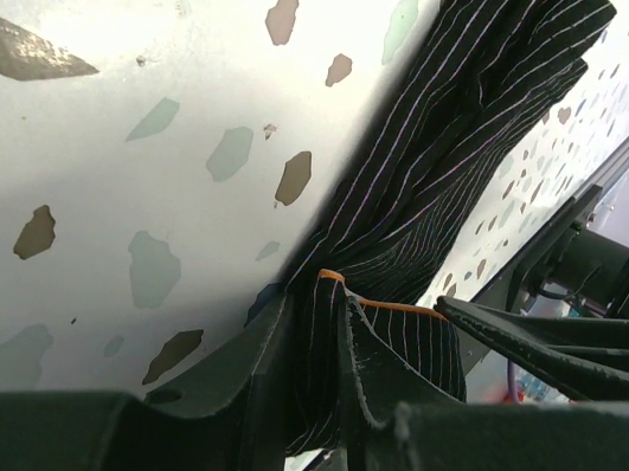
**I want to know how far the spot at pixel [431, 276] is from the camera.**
7.5in

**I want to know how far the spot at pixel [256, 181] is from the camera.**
4.6in

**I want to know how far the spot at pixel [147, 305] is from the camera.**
4.4in

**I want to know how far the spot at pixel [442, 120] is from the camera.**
6.0in

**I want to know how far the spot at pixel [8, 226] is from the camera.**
3.2in

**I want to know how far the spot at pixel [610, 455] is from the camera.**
1.2in

